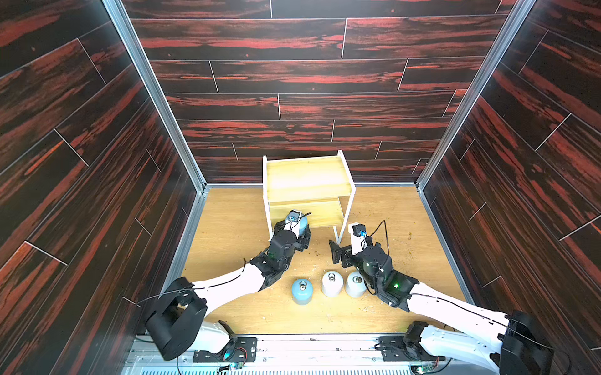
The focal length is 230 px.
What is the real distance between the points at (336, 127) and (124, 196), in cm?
81.6
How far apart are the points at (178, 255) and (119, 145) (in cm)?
51.5
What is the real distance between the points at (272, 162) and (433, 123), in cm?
71.8
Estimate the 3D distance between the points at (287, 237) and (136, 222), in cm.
54.8
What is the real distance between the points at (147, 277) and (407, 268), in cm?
99.4
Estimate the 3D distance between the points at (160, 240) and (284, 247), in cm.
60.3
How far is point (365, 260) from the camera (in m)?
0.58
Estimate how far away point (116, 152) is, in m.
0.69
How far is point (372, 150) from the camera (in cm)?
108.4
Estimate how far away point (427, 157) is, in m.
1.13
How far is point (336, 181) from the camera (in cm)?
74.9
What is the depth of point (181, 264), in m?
0.97
